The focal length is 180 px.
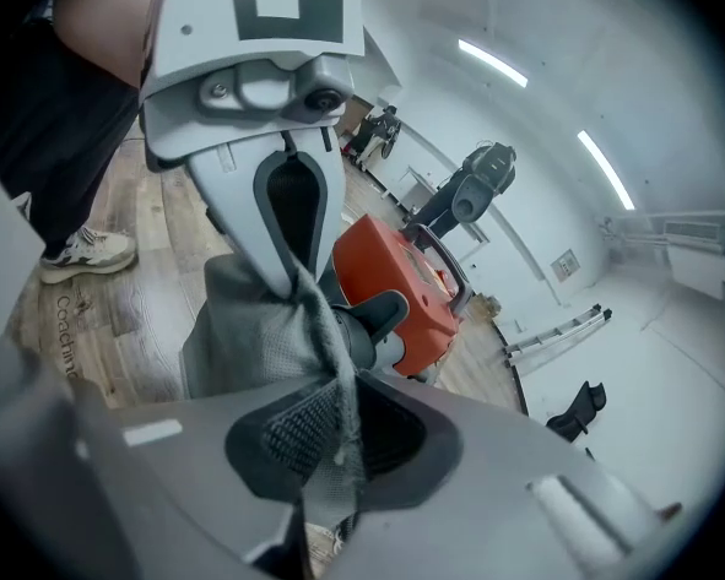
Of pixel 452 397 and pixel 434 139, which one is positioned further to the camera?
pixel 434 139

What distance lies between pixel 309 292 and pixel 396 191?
14.176 feet

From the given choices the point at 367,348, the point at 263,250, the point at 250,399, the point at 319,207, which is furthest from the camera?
the point at 367,348

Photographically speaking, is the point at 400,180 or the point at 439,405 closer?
the point at 439,405

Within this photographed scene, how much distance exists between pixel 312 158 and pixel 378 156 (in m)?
4.613

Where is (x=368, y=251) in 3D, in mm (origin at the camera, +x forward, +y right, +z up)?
(192, 7, 40)

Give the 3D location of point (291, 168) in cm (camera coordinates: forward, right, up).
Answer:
(10.0, -4.5, 7.7)

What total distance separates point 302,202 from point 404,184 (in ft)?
14.079

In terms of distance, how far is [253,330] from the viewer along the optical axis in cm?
12.0

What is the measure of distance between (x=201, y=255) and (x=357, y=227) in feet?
1.776

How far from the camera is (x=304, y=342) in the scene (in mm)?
118

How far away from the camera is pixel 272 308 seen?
0.118 metres

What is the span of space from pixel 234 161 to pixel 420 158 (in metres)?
4.473

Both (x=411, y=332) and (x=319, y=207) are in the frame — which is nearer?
(x=319, y=207)

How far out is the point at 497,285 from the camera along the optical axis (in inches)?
140.94

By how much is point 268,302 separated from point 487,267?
4.429 m

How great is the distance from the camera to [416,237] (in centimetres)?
28.8

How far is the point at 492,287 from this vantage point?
3636 mm

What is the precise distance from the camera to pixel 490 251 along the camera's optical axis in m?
3.448

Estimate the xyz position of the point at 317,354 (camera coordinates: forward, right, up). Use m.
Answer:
(0.117, -0.029, -0.043)

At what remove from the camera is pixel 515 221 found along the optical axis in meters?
3.041

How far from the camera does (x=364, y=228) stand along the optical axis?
0.209m

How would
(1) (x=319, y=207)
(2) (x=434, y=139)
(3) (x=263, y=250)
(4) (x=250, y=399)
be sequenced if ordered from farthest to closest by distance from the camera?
(2) (x=434, y=139) > (1) (x=319, y=207) > (3) (x=263, y=250) > (4) (x=250, y=399)
